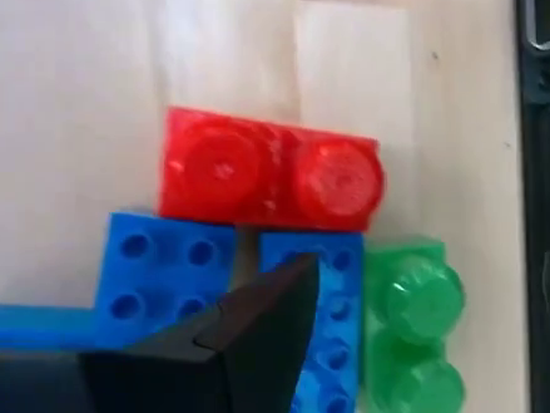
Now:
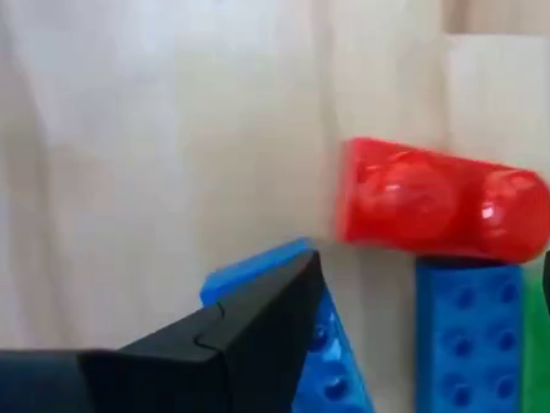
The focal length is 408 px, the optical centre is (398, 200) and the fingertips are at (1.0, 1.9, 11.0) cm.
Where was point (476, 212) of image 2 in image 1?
[294, 179]
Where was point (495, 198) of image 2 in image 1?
[314, 166]
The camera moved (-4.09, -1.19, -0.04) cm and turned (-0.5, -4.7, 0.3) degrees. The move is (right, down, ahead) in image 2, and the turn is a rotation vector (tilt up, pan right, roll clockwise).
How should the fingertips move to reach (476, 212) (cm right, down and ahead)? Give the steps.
Match in image 1: (294, 179)
Lens distortion: small
Without the rotation = (294, 179) rotated by (0.5, 4.7, -0.3) degrees = (329, 176)
Shift in x = 329 − 476 = -147 px
Pixels from centre = 329 − 398 = -69 px
Depth = (focal length × move right − pixels from centre × move ahead) ÷ shift = (408 × (-4.09) − (-69) × (-0.04)) ÷ (-147) = (-1668.72 − 2.76) ÷ (-147) = -1671.48 ÷ (-147) = 11.4 cm
Right of the camera = (x − centre x) × depth ÷ focal length = (476 − 398) × 11.4 ÷ 408 = 2.2 cm
Down from the camera = (y − centre y) × depth ÷ focal length = (212 − 200) × 11.4 ÷ 408 = 0.3 cm
Offset = (right, down, depth) − fingertips = (2.2, 0.3, 11.4) − (1.0, 1.9, 11.0) = (1.2, -1.6, 0.4) cm
Between the fingers? maybe
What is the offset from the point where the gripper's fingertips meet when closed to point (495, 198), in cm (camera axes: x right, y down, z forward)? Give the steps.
Match in image 1: (314, 166)
Lens distortion: small
Without the rotation = (314, 166) rotated by (0.5, 4.7, -0.3) degrees = (348, 163)
Shift in x = 348 − 495 = -147 px
Pixels from centre = 348 − 398 = -50 px
Depth = (focal length × move right − pixels from centre × move ahead) ÷ shift = (408 × (-4.09) − (-50) × (-0.04)) ÷ (-147) = (-1668.72 − 2) ÷ (-147) = -1670.72 ÷ (-147) = 11.4 cm
Right of the camera = (x − centre x) × depth ÷ focal length = (495 − 398) × 11.4 ÷ 408 = 2.7 cm
Down from the camera = (y − centre y) × depth ÷ focal length = (198 − 200) × 11.4 ÷ 408 = -0.1 cm
Offset = (right, down, depth) − fingertips = (2.7, -0.1, 11.4) − (1.0, 1.9, 11.0) = (1.7, -2.0, 0.4) cm
Between the fingers? maybe
